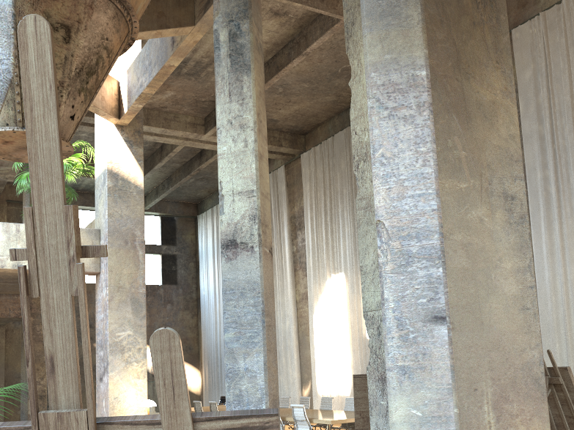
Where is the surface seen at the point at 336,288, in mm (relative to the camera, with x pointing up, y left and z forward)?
(-2221, -1493, 19189)

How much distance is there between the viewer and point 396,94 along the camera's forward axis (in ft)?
11.1

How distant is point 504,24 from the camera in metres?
5.06

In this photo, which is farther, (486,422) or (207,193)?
(207,193)

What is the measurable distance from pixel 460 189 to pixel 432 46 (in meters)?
1.01

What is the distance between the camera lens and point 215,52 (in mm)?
5224

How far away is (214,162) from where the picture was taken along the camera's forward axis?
79.0 feet

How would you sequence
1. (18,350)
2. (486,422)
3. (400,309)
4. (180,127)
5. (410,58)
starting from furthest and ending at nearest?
1. (18,350)
2. (180,127)
3. (486,422)
4. (410,58)
5. (400,309)

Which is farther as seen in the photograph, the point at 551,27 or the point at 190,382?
the point at 190,382

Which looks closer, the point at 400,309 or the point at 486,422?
the point at 400,309

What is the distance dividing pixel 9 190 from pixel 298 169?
11.7 m

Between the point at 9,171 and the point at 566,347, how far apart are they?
12.1 metres

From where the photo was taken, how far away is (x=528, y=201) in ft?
45.0

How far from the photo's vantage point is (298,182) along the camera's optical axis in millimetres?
21891

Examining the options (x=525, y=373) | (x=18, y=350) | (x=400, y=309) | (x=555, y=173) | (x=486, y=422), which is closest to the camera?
(x=400, y=309)

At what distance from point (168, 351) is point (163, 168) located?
2389cm

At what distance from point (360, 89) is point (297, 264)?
55.4 feet

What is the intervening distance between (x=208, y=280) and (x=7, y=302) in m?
12.0

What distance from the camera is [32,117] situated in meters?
0.94

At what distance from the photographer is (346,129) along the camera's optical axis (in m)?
19.5

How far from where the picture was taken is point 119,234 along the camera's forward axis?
10.2 meters

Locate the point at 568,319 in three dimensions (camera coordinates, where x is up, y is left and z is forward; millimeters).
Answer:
(-2012, -5443, 12336)

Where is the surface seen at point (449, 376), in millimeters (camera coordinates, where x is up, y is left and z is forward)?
(-764, -769, 2999)
